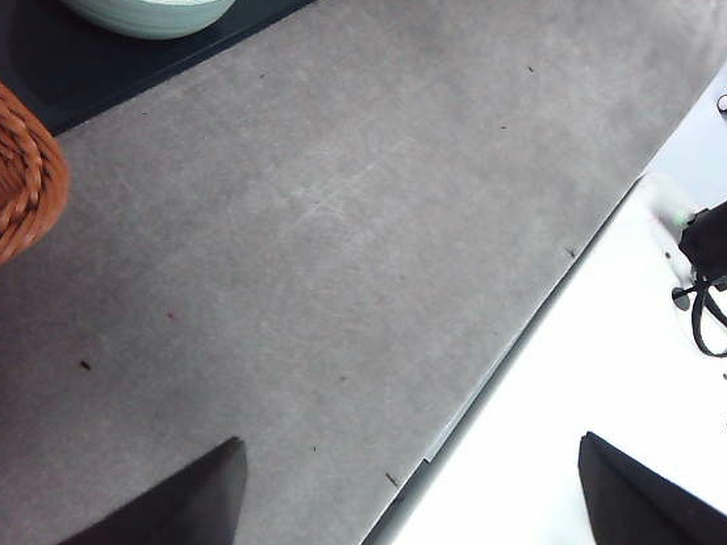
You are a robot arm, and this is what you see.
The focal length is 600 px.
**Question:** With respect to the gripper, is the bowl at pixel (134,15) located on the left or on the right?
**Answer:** left

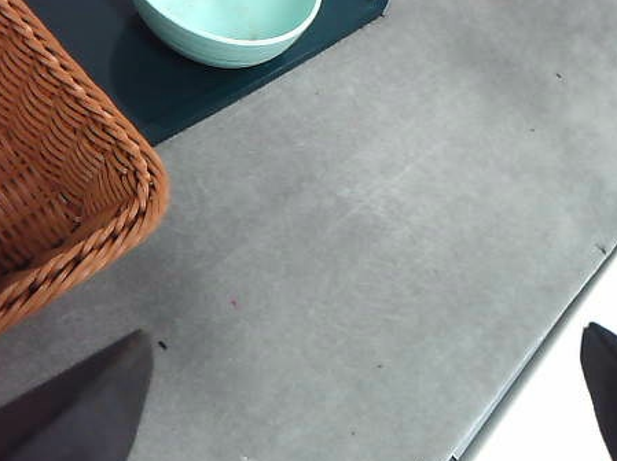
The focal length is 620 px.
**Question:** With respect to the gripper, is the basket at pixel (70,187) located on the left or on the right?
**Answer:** left

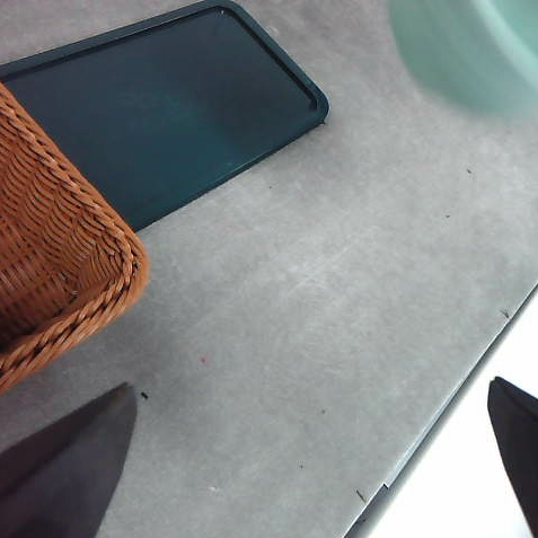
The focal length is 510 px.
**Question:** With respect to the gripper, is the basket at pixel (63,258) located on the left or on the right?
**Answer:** left

